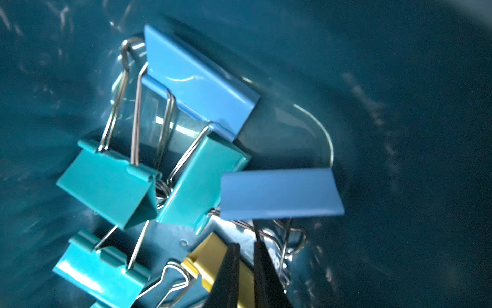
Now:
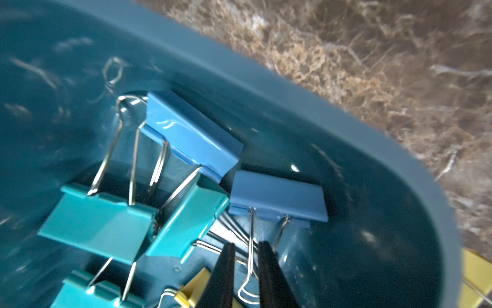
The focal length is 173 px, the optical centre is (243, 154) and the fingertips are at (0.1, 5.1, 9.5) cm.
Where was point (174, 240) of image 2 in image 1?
[186, 208]
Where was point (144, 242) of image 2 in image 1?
[142, 206]
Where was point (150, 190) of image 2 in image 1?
[159, 151]
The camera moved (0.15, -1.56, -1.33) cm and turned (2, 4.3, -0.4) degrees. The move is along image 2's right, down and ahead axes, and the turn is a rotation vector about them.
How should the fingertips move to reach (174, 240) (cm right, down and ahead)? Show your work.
Same point in image 1: (186, 208)
Lens distortion: small, but non-square pixels can throw off triangulation
Depth by eye ≈ 9.9 cm
Right of the camera ≈ -4.0 cm
Down from the camera ≈ 4.6 cm
Offset = (right, down, depth) - fingertips = (-4.0, 4.6, 9.9) - (0.1, 5.1, 9.5) = (-4.1, -0.5, 0.4) cm
Is that point where the fingertips would close? maybe
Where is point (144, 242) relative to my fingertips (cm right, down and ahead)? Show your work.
Same point in image 1: (142, 206)
Lens distortion: small, but non-square pixels can throw off triangulation
Depth by eye ≈ 10.2 cm
Right of the camera ≈ -5.9 cm
Down from the camera ≈ 4.9 cm
Offset = (right, down, depth) - fingertips = (-5.9, 4.9, 10.2) - (0.1, 5.1, 9.5) = (-6.0, -0.2, 0.7) cm
Is that point where the fingertips would close? no
